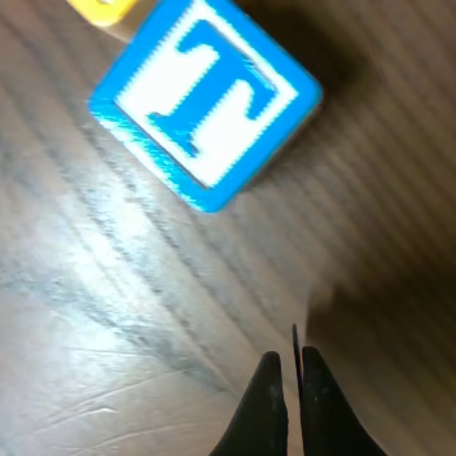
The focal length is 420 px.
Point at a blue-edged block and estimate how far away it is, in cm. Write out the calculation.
Pixel: (206, 96)
Edges: (136, 35), (270, 158)
Size in the image = √((270 − 136)² + (158 − 35)²) = 182 px
Physical size ≈ 3.0 cm
Distance = focal length × physical size / size in the image = 420 × 3.0 / 182 = 6.9 cm
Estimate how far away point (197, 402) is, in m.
0.12
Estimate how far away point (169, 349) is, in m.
0.11
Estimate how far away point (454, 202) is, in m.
0.10
